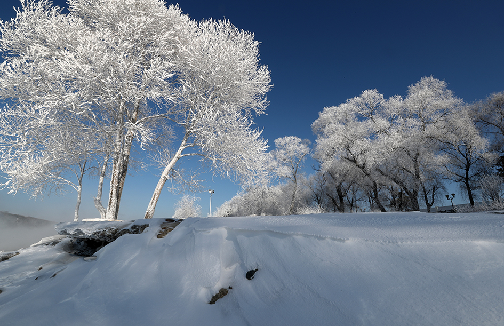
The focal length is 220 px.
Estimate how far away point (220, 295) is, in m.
1.903
